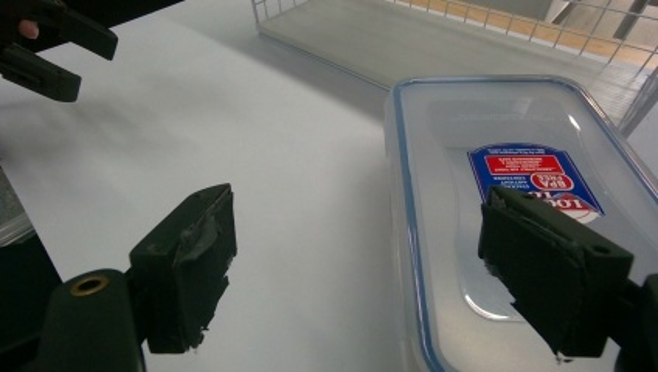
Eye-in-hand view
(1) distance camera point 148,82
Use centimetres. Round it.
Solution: 37 cm.
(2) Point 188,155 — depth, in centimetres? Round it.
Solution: 30 cm.
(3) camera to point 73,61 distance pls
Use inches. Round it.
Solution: 16 in.
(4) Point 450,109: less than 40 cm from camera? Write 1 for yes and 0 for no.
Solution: 1
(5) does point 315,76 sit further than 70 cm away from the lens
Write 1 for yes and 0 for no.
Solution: 0
